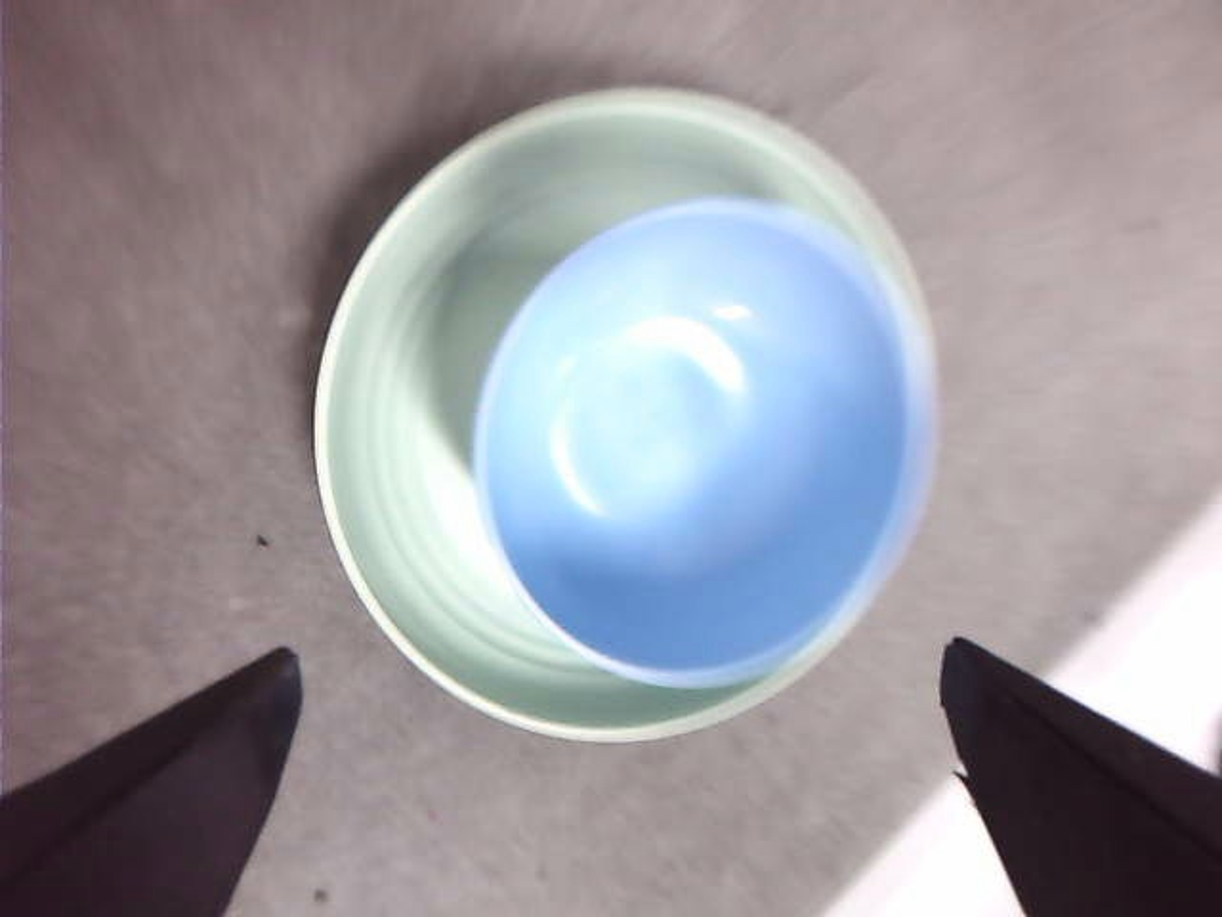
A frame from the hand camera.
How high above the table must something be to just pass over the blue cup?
5.8 centimetres.
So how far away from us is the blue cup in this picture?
29.7 centimetres.
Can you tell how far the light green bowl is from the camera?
26.4 centimetres.
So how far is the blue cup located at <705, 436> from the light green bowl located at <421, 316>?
10.2 centimetres.
